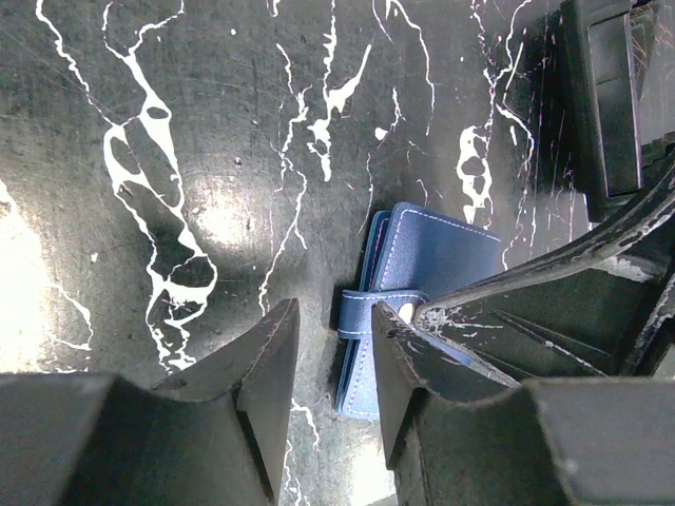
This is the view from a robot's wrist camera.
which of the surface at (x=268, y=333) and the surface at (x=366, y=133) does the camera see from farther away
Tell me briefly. The surface at (x=366, y=133), by depth.
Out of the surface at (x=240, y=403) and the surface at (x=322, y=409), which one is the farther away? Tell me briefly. The surface at (x=322, y=409) sits farther back.
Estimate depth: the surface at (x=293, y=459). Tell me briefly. I'd say 7.8 in.
